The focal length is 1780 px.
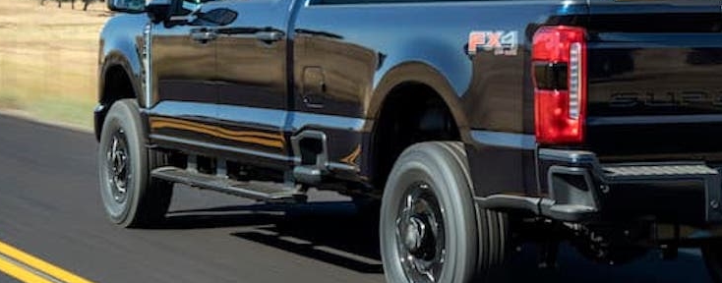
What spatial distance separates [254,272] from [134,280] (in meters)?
0.68

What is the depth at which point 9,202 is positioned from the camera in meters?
12.8

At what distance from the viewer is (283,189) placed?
9.25 m

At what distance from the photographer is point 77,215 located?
1209 cm

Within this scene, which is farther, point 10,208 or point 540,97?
point 10,208

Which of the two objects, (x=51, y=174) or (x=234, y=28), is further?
(x=51, y=174)

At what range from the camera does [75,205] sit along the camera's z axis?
12675 millimetres

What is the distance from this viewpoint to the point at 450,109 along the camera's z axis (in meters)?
7.73

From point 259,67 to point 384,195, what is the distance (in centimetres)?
155

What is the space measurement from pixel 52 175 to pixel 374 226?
4.34 meters

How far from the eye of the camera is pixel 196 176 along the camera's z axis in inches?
409

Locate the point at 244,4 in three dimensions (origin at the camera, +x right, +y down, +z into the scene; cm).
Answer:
(-63, -75, 978)

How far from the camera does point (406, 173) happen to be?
7.93m

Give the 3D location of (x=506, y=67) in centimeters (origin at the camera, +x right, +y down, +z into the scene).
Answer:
(58, -30, 712)

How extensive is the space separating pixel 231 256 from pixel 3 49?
45.9 meters

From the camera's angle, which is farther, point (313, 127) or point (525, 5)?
point (313, 127)

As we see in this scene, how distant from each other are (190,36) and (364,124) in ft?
7.77

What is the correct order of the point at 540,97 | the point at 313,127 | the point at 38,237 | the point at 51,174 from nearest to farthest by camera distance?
the point at 540,97 < the point at 313,127 < the point at 38,237 < the point at 51,174

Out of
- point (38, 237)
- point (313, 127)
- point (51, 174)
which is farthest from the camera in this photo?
point (51, 174)

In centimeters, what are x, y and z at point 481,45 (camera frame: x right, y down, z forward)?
(49, -39, 731)

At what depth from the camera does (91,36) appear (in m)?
76.1

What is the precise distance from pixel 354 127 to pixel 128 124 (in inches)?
122

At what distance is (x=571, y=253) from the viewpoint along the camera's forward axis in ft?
34.1
